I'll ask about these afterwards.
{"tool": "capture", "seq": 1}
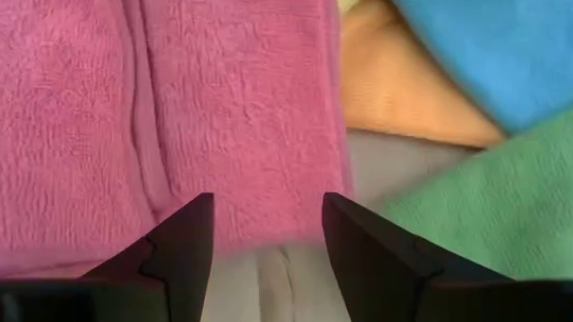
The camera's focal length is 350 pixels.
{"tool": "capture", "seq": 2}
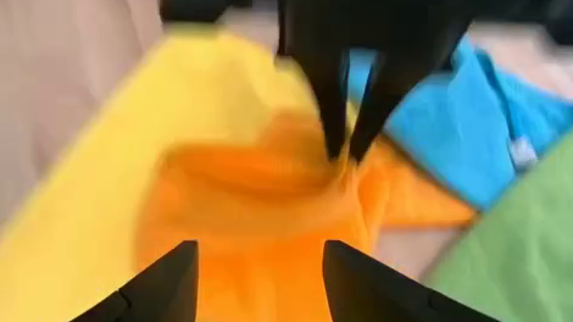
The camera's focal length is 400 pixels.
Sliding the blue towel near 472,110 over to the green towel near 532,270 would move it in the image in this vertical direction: down.
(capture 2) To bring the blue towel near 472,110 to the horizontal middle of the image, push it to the left.
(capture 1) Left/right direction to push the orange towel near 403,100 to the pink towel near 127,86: left.
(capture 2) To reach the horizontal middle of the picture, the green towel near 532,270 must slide left.
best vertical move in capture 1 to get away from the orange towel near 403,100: down
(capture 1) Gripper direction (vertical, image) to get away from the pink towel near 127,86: down.
